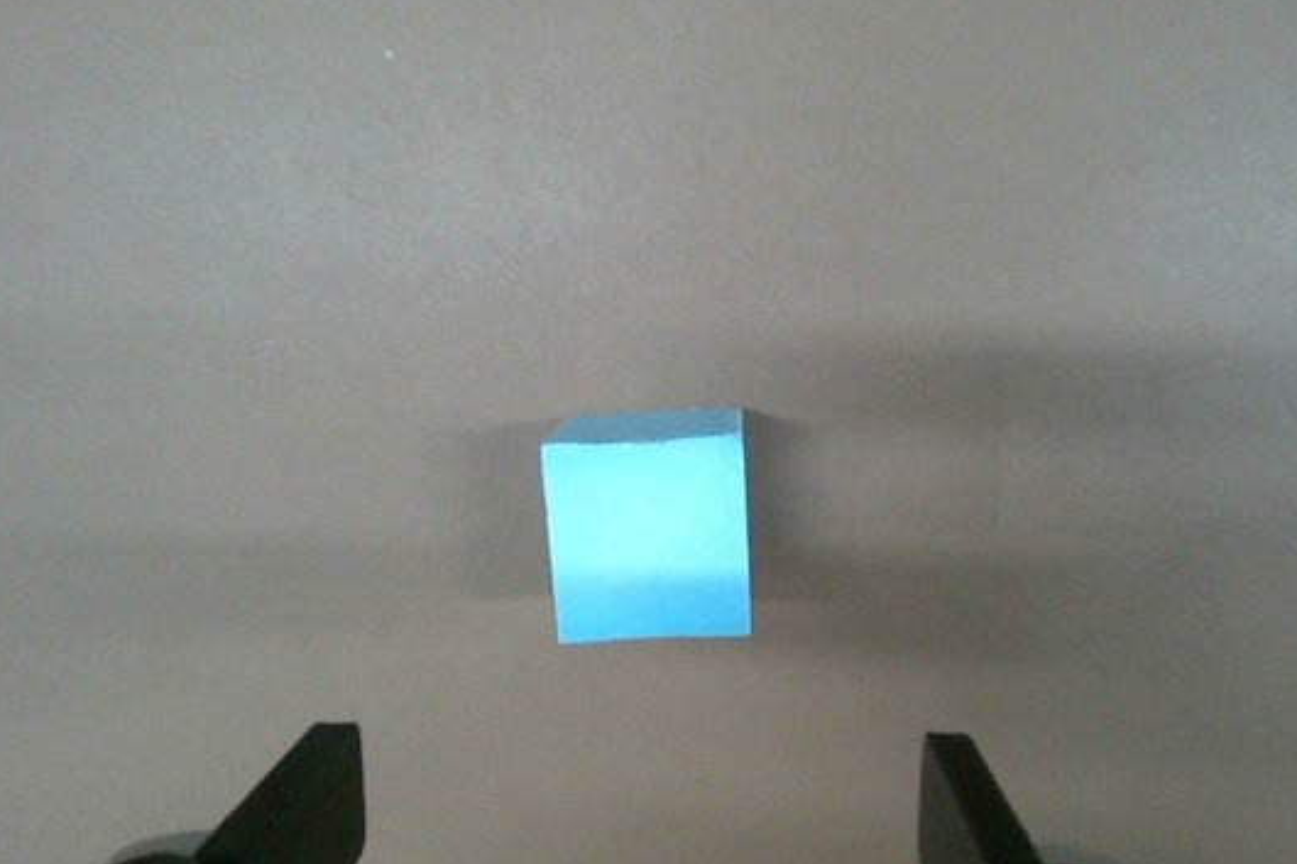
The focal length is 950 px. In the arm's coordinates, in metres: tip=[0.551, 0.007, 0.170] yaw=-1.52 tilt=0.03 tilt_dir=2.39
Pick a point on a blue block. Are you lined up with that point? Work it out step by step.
Blue block: pixel (647, 527)
Where the gripper would land: (677, 601)
Error right in the image ≈ -0.008 m
Error up in the image ≈ 0.021 m
Image right, in the arm's axes = (cos(yaw), sin(yaw)) = (cos(-1.52), sin(-1.52)) = (0.051, -0.999)
Image up, in the arm's axes = (-sin(yaw), cos(yaw)) = (0.999, 0.051)
Move = error right * image right + error up * image up = -0.008 * (0.051, -0.999) + 0.021 * (0.999, 0.051) = (0.021, 0.009) m
Goal = tip + move = (0.551, 0.007) + (0.021, 0.009) = (0.572, 0.016) m
Length of the move = sqrt(0.021^2 + 0.009^2) = 0.023 m
Lined up (within 0.02 m)? 0.023 >= 0.02, so no
